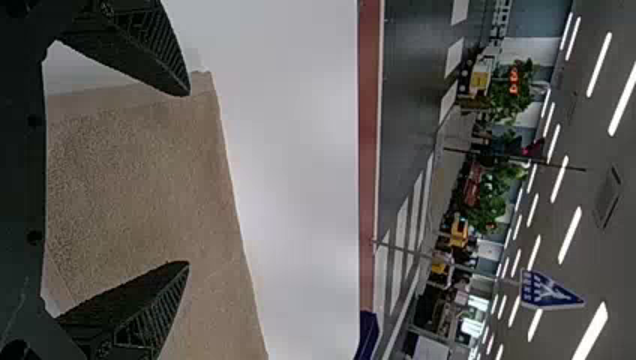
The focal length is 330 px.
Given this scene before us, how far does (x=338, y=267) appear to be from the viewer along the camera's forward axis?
70.5cm

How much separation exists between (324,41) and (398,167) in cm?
396.1

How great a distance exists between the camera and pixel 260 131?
408mm

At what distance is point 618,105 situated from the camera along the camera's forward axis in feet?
16.52

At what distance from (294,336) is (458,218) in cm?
997.2

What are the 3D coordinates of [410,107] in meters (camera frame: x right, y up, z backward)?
(1.218, 0.946, -4.295)

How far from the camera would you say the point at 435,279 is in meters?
8.84

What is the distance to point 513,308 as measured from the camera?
8.01m

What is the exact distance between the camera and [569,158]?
7205mm

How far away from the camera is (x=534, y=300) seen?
2.90m

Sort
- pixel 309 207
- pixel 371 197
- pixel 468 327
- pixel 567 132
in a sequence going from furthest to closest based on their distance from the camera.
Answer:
1. pixel 468 327
2. pixel 567 132
3. pixel 371 197
4. pixel 309 207

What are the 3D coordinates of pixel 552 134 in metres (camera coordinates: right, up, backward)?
(6.794, 1.287, -9.322)

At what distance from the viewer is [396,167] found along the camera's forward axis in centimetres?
425.2

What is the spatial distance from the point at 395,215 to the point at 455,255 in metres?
6.14

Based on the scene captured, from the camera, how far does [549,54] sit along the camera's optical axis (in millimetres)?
11794

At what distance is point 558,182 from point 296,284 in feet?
29.51

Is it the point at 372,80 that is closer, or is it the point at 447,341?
the point at 372,80

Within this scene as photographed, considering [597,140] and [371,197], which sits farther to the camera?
[597,140]

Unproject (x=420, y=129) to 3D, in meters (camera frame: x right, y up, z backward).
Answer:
(1.619, 0.773, -5.126)

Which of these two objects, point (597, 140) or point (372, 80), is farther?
point (597, 140)

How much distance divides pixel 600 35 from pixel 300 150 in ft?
31.11

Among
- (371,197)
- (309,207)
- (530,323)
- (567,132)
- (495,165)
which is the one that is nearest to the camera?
(309,207)

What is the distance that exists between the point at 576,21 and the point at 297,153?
505.31 inches
